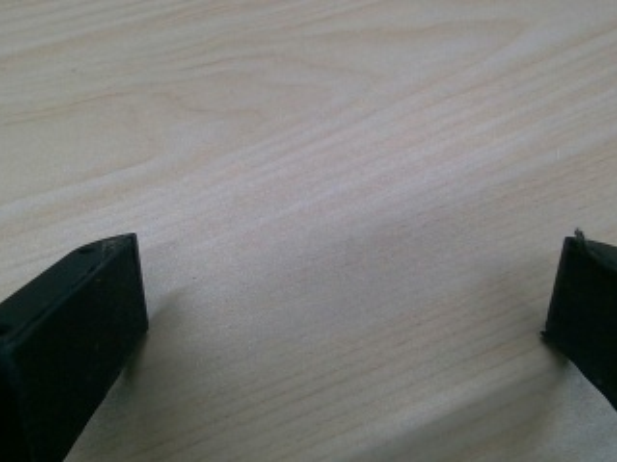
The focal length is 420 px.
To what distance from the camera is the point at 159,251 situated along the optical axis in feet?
0.360

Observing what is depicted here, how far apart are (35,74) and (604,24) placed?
194 millimetres

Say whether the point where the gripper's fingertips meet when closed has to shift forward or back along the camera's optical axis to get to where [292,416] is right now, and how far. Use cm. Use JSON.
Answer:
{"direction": "back", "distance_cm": 2.1}

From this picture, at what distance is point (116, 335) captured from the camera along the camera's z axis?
0.253 ft

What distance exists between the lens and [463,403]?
9.2 centimetres

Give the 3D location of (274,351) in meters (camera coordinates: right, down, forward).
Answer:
(-0.008, 0.028, 0.098)

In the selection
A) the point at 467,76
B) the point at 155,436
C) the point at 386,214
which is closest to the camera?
the point at 155,436

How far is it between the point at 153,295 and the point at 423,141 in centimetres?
8.6

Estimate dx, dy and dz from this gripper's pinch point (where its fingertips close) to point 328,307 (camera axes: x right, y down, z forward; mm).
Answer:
(-5, 11, -11)

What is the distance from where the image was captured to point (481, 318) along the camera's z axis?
100 millimetres

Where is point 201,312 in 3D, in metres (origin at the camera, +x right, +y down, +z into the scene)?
(-0.026, 0.020, 0.103)

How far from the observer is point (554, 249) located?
4.24 inches

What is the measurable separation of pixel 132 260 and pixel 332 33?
0.345 feet

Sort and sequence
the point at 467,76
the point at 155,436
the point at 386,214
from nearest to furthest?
the point at 155,436, the point at 386,214, the point at 467,76

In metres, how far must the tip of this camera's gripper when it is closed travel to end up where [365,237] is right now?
0.009

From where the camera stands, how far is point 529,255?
107 mm

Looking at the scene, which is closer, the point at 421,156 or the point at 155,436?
the point at 155,436

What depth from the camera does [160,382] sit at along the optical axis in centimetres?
9.7

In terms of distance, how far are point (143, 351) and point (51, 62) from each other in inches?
4.17

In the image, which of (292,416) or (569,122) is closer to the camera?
(292,416)

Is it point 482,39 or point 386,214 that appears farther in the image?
point 482,39

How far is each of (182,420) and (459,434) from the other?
0.200ft

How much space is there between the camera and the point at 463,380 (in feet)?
0.308

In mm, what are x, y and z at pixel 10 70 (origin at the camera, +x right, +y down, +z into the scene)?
(-100, -54, 139)

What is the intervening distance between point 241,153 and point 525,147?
0.271 feet

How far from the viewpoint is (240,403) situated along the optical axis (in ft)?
0.308

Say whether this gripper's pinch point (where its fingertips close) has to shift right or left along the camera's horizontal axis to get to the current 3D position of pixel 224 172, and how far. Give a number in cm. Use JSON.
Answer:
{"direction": "left", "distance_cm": 3.4}
